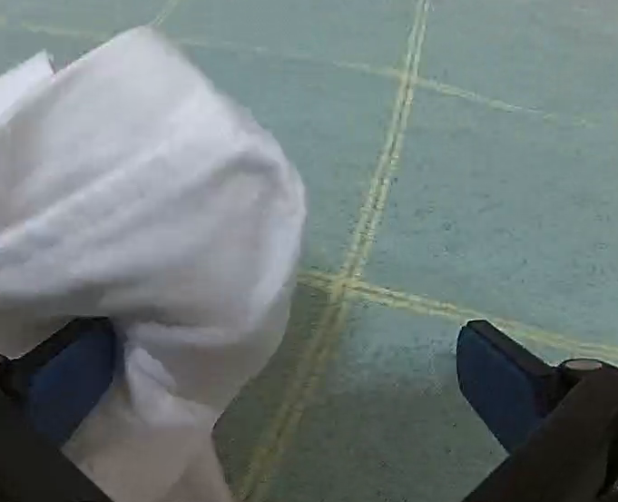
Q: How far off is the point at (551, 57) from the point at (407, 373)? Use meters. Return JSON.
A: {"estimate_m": 0.237}
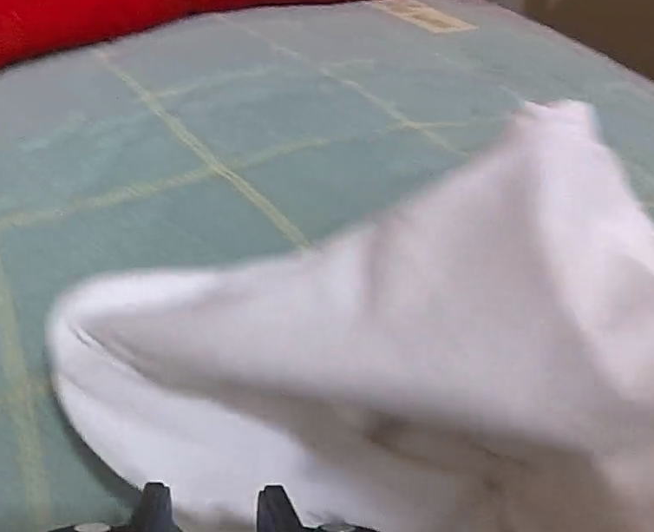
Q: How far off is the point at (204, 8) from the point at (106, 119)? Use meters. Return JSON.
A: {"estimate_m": 0.272}
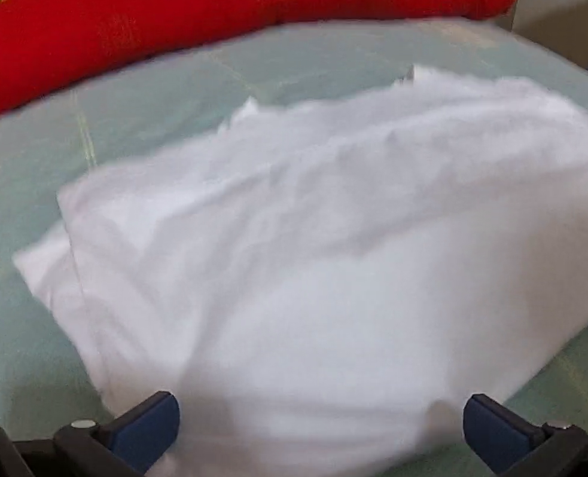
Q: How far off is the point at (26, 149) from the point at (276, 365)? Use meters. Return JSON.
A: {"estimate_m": 0.308}
